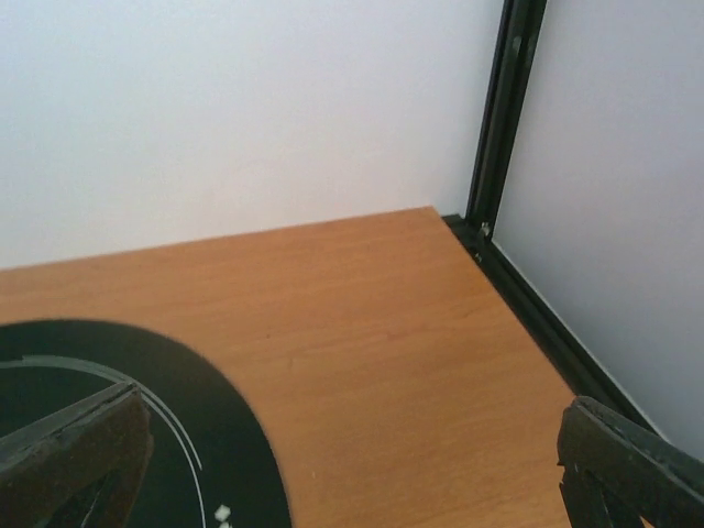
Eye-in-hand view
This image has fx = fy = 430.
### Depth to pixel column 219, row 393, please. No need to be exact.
About 33 centimeters

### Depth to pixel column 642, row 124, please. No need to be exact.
About 33 centimeters

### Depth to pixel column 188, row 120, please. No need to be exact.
About 42 centimeters

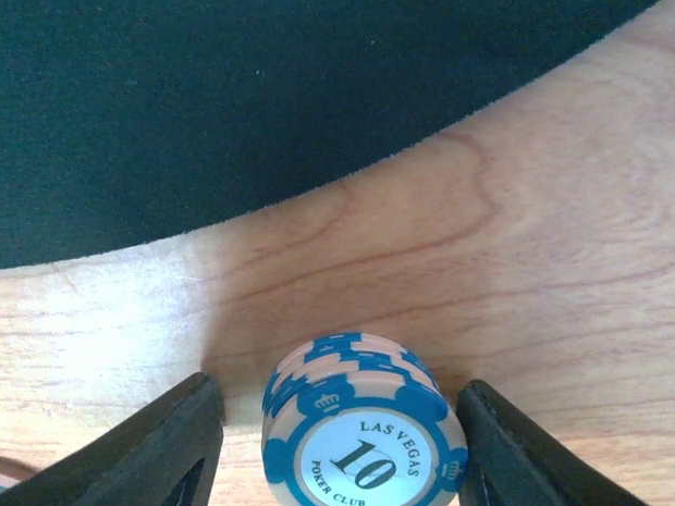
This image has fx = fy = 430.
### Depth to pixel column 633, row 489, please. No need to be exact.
About 11 centimeters

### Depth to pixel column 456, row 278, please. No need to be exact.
About 9 centimeters

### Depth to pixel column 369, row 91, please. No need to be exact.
About 7 centimeters

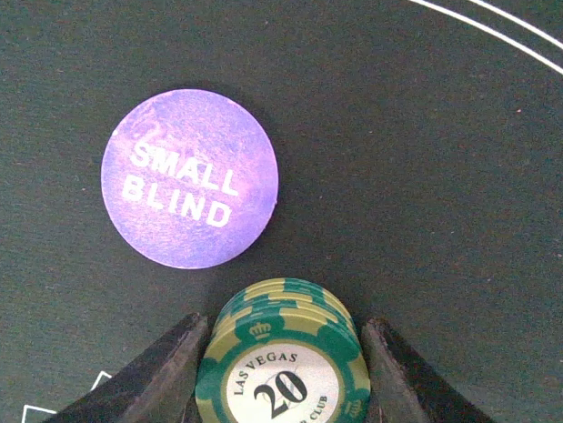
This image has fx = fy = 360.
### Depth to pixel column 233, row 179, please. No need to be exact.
About 9 centimeters

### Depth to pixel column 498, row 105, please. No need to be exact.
About 9 centimeters

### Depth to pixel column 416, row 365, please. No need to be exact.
About 6 centimeters

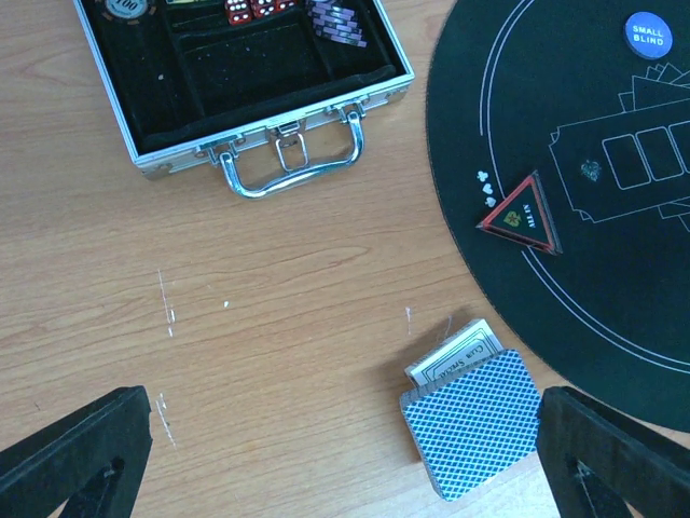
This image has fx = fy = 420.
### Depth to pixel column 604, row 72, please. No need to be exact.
About 37 centimeters

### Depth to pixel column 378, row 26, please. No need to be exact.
About 31 centimeters

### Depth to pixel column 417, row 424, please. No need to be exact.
About 26 centimeters

